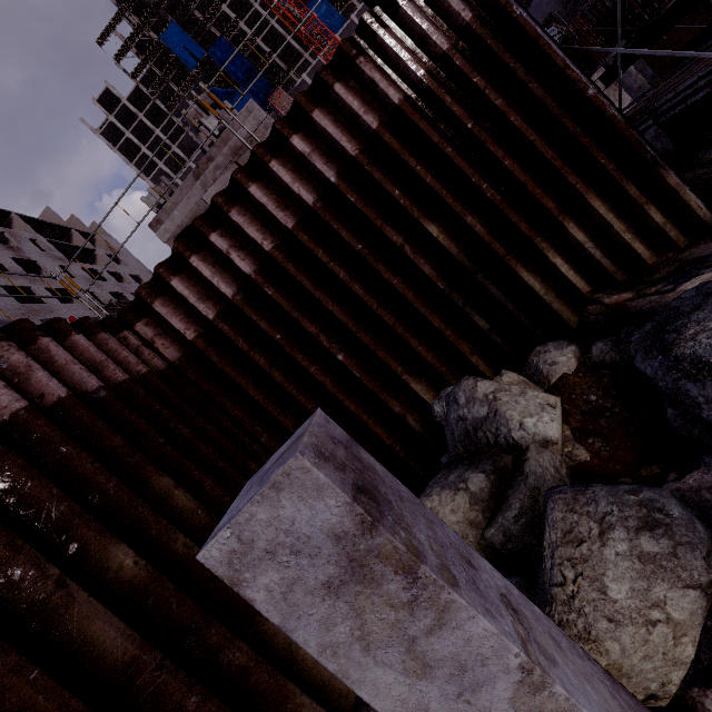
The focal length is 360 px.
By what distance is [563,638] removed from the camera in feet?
6.43

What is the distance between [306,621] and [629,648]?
203cm

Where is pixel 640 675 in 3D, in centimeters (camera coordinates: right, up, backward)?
(171, -192, -214)

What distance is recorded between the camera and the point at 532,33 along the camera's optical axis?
17.2ft

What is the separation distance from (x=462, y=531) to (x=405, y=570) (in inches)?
103

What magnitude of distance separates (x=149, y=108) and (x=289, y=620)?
88.5m

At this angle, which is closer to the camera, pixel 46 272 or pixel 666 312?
pixel 666 312

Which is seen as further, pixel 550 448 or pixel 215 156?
pixel 215 156

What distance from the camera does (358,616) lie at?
55.8 inches

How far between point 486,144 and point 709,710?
633 cm

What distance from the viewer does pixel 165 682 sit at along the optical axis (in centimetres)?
264

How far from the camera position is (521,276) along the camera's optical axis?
5723 mm

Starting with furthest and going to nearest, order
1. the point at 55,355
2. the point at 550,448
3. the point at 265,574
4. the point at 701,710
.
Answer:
the point at 55,355
the point at 550,448
the point at 701,710
the point at 265,574

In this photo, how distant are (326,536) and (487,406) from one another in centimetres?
313

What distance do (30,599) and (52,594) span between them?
12 cm

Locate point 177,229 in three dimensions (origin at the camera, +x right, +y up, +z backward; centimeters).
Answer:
(-445, 315, -888)

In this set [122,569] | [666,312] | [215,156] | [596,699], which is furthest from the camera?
[215,156]

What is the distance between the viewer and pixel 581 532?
2426 millimetres

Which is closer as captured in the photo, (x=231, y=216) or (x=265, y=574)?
(x=265, y=574)

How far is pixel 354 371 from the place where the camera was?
602cm

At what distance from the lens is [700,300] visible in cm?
382

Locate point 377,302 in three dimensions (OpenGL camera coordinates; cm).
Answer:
(36, 89, -588)

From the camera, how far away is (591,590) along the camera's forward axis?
2.25 metres
